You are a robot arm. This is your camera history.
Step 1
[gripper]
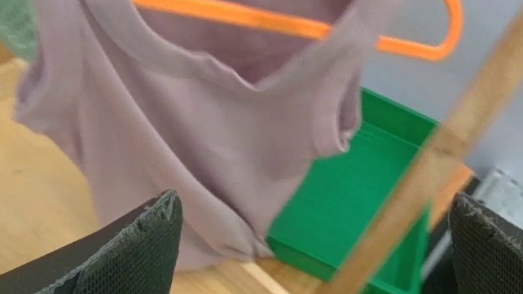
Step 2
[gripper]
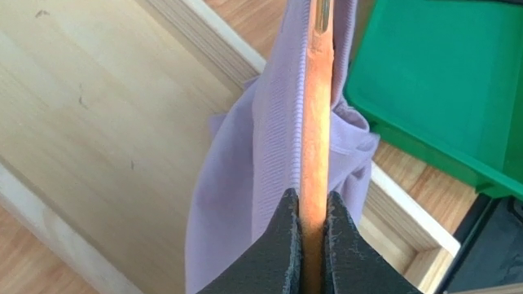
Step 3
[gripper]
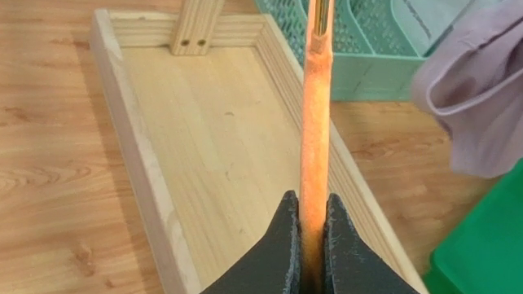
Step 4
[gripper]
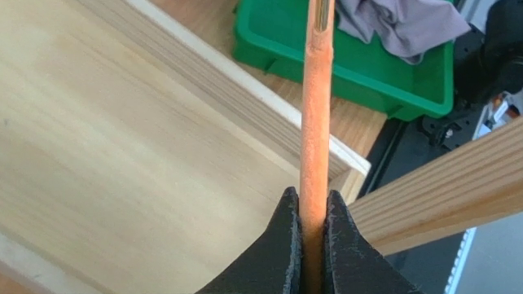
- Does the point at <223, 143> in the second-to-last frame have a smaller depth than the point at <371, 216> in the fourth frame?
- no
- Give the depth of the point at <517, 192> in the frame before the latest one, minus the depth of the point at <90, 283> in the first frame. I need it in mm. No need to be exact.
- 662 millimetres
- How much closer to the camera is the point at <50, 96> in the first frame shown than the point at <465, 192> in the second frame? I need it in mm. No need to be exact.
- 235 millimetres
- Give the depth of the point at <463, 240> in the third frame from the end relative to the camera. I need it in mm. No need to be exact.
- approximately 560 millimetres
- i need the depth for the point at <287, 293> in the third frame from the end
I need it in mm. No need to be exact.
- approximately 82 millimetres
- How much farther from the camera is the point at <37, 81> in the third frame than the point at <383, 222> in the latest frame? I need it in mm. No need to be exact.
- 307 millimetres
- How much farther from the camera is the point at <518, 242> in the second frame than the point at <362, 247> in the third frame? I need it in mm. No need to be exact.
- 472 millimetres
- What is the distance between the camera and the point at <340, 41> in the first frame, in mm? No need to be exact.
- approximately 348 millimetres
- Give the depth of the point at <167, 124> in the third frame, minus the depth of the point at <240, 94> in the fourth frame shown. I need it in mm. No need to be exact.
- 134 millimetres
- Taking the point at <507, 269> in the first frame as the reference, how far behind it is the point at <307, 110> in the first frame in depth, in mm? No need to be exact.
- approximately 290 millimetres
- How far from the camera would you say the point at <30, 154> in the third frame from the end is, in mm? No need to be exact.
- approximately 457 millimetres
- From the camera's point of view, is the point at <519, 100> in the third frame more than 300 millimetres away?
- yes
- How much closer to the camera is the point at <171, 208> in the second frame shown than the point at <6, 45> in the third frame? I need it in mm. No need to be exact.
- 148 millimetres
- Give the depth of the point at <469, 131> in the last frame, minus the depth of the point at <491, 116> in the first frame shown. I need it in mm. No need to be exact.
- 402 millimetres
